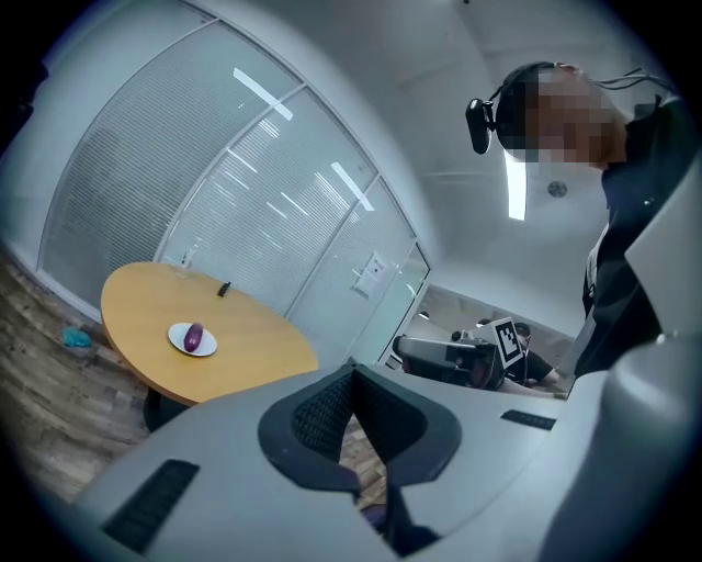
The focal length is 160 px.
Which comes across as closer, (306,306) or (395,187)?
(306,306)

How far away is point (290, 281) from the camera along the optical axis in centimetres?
136.5

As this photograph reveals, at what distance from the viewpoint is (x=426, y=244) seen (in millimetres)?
2456

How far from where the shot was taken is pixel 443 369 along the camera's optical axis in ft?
0.609

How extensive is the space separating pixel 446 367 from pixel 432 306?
540.1cm

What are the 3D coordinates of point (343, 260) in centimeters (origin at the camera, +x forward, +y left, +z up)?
(163.7, 5.4, 22.3)

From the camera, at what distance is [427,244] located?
247.3 centimetres

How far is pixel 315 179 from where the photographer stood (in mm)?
1232

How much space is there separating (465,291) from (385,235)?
1738mm

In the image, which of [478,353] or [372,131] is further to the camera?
[372,131]

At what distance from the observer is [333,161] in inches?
50.10

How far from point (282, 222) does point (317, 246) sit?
1.205 feet

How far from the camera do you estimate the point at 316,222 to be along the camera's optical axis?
135.6cm

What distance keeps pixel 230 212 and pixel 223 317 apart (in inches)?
29.75

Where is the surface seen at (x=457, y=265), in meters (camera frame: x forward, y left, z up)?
(2.725, -1.994, 0.331)

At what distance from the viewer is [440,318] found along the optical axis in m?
4.825

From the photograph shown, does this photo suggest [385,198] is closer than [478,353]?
No
